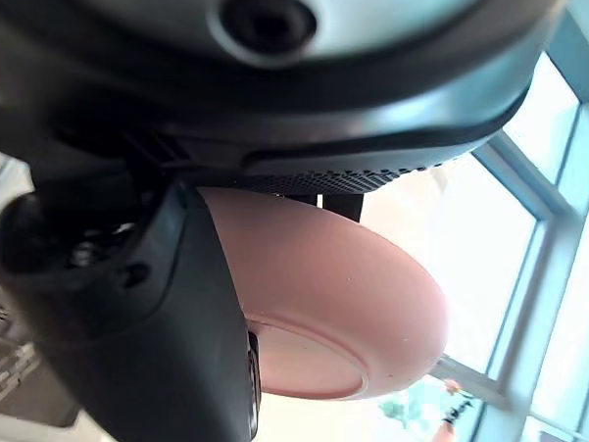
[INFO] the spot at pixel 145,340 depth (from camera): 5 cm
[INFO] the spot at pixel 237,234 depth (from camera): 8 cm
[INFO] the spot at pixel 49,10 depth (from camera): 4 cm
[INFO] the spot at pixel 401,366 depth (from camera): 10 cm
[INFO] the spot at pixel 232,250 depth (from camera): 8 cm
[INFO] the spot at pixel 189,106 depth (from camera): 5 cm
